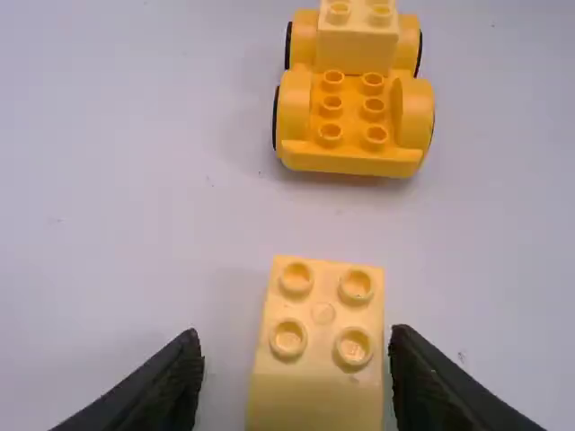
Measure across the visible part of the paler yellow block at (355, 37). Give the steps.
Real size: about 3.3 cm
Endpoints: (316, 37), (400, 37)
Size in pixels = 400 - 316 = 84 px
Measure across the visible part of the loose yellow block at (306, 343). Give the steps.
Real size: about 3.1 cm
Endpoints: (257, 343), (384, 343)
Size in pixels = 384 - 257 = 127 px
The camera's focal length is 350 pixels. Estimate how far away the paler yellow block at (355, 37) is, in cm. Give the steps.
Distance = focal length * real size / size in pixels = 350 * 3.3 / 84 = 13.8 cm
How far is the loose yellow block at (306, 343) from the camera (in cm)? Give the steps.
Distance = focal length * real size / size in pixels = 350 * 3.1 / 127 = 8.5 cm
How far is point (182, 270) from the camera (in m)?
0.12
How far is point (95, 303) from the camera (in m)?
0.12
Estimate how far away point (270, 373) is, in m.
0.08
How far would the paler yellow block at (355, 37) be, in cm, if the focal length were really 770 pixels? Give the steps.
Distance = focal length * real size / size in pixels = 770 * 3.3 / 84 = 30.2 cm
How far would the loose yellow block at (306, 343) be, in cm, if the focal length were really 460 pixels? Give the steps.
Distance = focal length * real size / size in pixels = 460 * 3.1 / 127 = 11.2 cm
